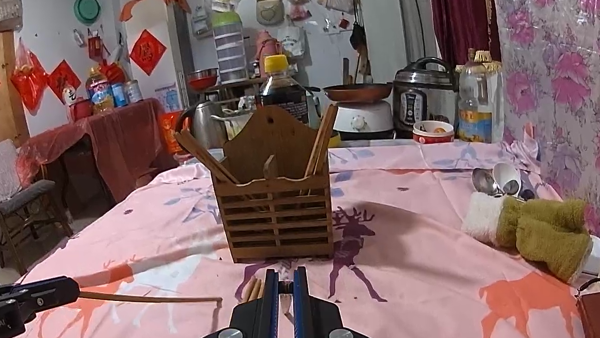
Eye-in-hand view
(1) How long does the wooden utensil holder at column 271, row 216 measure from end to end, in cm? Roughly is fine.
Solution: 20
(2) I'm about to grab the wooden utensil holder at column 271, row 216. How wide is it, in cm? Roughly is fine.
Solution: 14
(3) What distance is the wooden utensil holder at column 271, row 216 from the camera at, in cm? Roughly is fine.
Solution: 38
